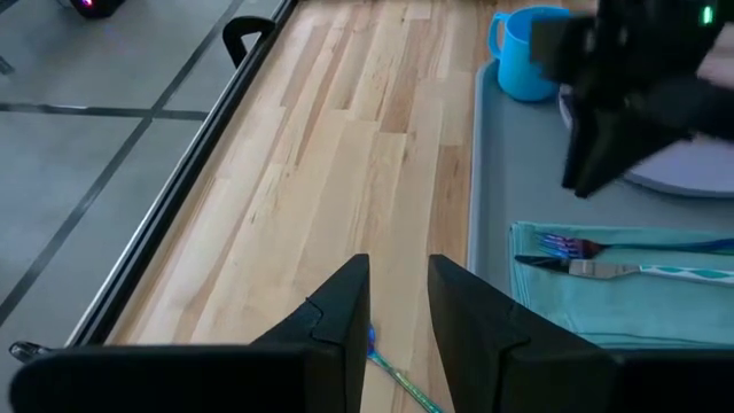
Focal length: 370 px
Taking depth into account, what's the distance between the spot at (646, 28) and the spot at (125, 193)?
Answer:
1976 millimeters
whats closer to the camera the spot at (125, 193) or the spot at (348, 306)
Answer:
The spot at (348, 306)
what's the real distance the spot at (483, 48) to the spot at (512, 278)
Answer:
396 millimeters
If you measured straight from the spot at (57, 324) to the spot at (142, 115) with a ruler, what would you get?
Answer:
1181 millimeters
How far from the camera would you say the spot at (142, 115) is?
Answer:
2057 millimeters
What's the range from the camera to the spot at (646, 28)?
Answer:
231 millimeters
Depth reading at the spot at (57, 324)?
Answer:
1370 millimeters
